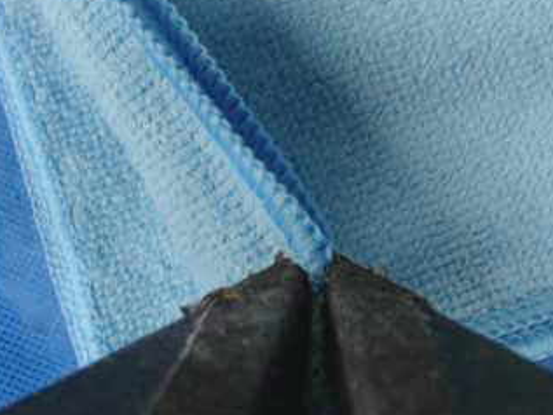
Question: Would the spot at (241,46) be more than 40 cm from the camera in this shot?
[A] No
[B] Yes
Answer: [A] No

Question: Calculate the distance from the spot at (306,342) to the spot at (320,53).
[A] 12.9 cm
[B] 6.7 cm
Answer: [B] 6.7 cm

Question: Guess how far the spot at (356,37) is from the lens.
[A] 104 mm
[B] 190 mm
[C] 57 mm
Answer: [B] 190 mm

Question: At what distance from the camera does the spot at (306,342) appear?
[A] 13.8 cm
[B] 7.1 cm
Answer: [A] 13.8 cm

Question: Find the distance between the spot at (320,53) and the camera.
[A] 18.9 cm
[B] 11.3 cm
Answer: [A] 18.9 cm

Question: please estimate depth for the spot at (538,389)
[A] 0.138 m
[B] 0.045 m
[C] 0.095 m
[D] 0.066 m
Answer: [C] 0.095 m

